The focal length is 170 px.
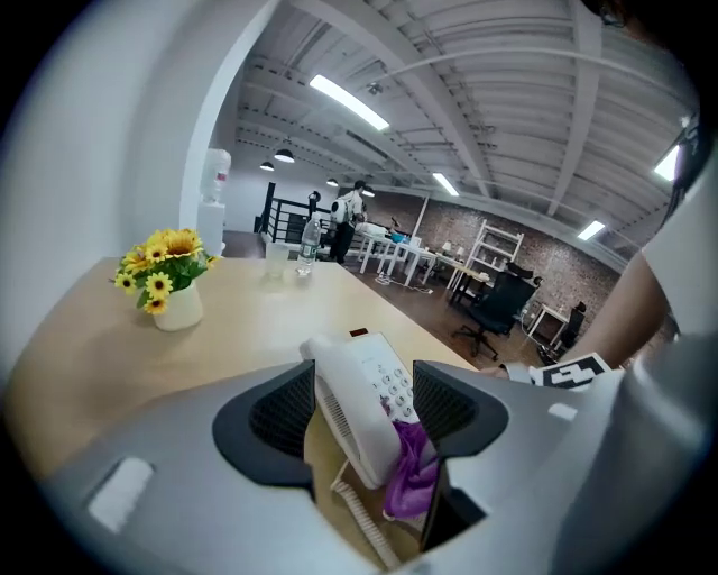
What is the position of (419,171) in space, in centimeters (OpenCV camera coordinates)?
(159.3, -307.5, 406.0)

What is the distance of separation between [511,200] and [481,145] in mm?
2188

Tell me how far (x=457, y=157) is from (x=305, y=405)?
437.2 centimetres

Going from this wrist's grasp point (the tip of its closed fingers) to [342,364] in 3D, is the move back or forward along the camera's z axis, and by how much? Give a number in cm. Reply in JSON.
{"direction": "forward", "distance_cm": 11.1}

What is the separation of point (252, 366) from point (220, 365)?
54 millimetres

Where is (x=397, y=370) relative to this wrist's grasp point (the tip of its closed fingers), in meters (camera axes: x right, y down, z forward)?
(0.054, 0.096, 0.156)

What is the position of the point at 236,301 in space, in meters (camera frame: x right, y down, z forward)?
(-0.306, 0.047, 0.357)

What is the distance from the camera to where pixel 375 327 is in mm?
456

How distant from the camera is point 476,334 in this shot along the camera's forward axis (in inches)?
85.96

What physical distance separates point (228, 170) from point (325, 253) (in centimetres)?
229.6

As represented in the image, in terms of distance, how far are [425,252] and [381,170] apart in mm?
3323

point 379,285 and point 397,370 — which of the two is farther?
point 379,285

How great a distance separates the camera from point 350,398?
176mm

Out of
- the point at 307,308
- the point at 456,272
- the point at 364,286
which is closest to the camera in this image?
the point at 307,308

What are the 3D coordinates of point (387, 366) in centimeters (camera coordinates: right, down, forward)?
(4.4, 14.1, 26.3)

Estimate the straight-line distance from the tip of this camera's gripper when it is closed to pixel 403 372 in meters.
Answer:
0.198

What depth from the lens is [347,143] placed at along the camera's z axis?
360.9 cm

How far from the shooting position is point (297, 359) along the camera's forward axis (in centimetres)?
28.2

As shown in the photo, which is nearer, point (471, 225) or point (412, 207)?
point (471, 225)

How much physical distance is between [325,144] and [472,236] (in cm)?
473.7

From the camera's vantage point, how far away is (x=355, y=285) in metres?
0.684

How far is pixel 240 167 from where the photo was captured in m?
3.900

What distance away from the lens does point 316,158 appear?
16.009 feet

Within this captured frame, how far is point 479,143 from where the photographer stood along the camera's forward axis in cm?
204.3

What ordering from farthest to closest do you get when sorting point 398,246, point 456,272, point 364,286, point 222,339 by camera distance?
point 456,272 → point 398,246 → point 364,286 → point 222,339

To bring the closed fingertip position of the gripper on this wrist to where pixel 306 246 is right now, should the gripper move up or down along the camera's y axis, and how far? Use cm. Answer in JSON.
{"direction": "up", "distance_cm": 18.3}

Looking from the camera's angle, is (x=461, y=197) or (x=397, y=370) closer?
(x=397, y=370)
